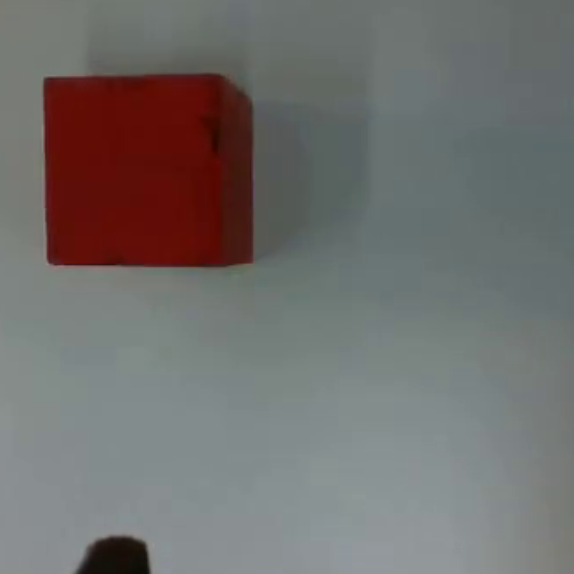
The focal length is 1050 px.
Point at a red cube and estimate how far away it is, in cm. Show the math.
Position in the image: (148, 165)
Edges: (147, 76), (150, 266)
Size in pixels = sqrt((150 - 147)^2 + (266 - 76)^2) = 190 px
True size: about 4.9 cm
Depth = focal length * true size / size in pixels = 1050 * 4.9 / 190 = 27.1 cm
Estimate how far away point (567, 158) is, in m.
0.298
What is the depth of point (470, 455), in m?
0.308
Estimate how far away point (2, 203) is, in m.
0.335
